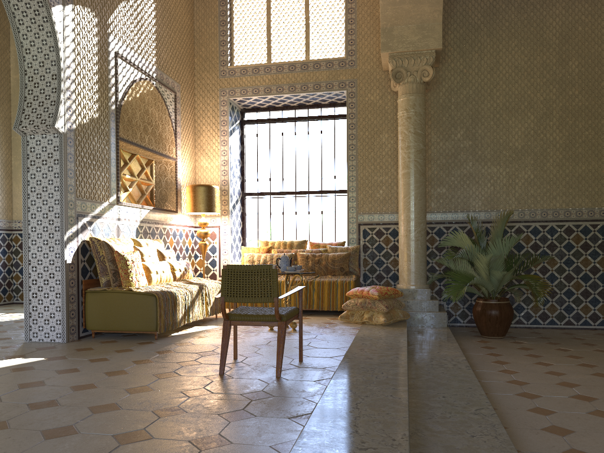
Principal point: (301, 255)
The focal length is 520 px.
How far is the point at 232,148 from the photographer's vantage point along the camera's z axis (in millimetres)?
12688

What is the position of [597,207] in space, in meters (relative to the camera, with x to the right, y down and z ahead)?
(6.17, -1.01, 10.90)

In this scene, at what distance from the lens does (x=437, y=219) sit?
1152cm

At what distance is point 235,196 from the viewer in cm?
1289

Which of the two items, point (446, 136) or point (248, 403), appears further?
point (446, 136)

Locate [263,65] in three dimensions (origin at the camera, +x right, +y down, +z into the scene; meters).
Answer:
(-0.89, -4.46, 12.24)

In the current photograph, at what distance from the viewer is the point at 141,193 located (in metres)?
10.6

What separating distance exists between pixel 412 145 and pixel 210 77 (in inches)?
205

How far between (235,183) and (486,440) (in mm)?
9796

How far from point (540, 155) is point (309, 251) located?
5.31m

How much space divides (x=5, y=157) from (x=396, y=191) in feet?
32.5

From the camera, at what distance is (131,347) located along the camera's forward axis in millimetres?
7341

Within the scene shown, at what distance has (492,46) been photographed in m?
11.2

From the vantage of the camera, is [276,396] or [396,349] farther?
[396,349]

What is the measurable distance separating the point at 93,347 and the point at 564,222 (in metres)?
9.44

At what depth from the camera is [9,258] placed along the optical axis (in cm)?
1351

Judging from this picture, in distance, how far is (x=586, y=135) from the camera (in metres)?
10.9

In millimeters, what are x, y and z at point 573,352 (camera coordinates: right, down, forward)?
(4471, 1596, 8615)

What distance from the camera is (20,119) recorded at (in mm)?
7680

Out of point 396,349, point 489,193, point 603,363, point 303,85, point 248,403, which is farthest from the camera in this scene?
point 303,85

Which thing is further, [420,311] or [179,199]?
[179,199]

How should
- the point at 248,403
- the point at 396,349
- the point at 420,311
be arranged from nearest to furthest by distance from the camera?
the point at 248,403, the point at 396,349, the point at 420,311

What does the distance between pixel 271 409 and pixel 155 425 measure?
96cm
